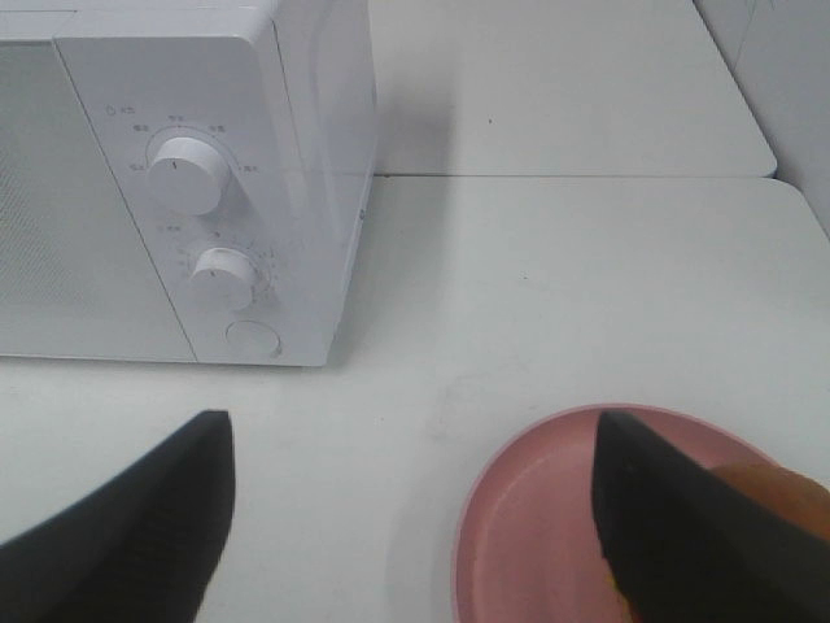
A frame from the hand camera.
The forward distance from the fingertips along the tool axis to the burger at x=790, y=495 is 5.0 inches.
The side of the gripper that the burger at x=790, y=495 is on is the right.
